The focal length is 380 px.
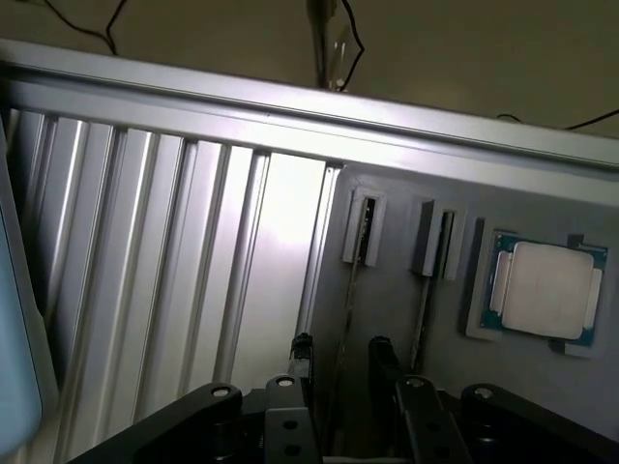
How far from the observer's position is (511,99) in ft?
3.44

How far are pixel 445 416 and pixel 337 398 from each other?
11.5 cm

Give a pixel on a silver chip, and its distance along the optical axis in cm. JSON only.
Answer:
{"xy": [546, 290], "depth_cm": 17.6}

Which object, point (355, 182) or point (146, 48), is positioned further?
point (146, 48)

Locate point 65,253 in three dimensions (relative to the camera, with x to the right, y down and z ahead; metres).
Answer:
(-0.134, 0.010, 0.207)

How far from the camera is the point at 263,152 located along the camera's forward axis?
207 mm

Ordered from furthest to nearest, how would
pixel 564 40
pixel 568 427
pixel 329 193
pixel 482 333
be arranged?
1. pixel 564 40
2. pixel 329 193
3. pixel 482 333
4. pixel 568 427

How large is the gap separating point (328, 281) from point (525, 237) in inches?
3.90

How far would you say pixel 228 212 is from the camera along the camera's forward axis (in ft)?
0.67

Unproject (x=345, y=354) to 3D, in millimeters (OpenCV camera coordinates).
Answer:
(19, 60, 193)

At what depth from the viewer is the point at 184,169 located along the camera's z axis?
8.20 inches

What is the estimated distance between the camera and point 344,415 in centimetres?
19.3

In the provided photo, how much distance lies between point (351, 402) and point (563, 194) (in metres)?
0.15

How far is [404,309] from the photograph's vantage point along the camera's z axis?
0.19 metres

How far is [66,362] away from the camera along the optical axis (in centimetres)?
20.5

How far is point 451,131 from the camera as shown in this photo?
7.84 inches

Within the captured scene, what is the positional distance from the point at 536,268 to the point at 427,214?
0.06m

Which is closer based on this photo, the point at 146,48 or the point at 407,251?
the point at 407,251
